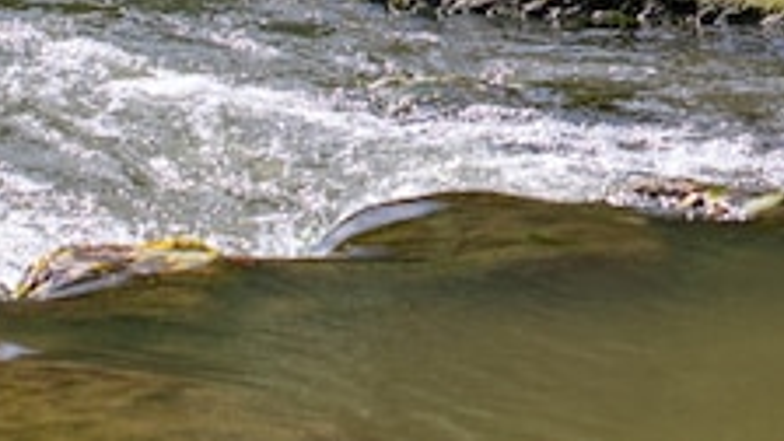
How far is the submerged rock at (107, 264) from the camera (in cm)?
869.1
